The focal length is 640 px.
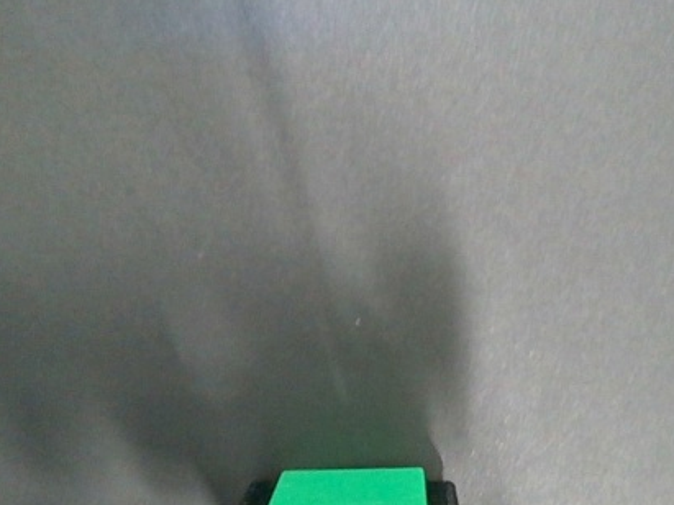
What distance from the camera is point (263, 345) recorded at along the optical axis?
0.493ft

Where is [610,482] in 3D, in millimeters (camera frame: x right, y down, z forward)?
(71, 60, 155)

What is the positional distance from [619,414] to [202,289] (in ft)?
0.350

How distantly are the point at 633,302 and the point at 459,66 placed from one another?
6.9cm

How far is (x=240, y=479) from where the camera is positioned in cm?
15.6

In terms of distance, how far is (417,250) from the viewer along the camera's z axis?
5.75 inches

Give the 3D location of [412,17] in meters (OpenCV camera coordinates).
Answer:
(0.016, -0.050, 0.138)

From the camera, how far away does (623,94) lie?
14.0cm

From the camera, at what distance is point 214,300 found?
149 mm

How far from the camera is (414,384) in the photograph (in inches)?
5.96

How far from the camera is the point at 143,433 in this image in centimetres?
15.4

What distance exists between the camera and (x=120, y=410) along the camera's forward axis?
0.503ft

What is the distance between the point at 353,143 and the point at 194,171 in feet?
0.116

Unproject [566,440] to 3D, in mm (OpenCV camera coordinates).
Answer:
(58, 47, 153)

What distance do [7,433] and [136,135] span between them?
78 mm

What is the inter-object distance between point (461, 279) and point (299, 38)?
0.064 meters

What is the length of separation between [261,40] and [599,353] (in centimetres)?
10.6

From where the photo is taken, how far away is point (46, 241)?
0.147 m
